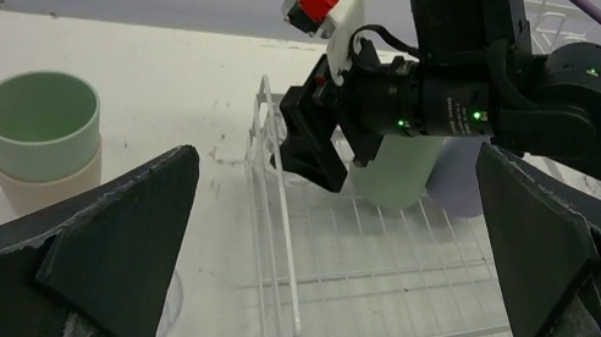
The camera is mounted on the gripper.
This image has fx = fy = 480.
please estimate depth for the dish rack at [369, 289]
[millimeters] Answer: around 487 mm
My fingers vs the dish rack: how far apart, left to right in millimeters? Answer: 19 mm to the right
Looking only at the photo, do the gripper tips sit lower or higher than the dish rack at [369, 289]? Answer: higher
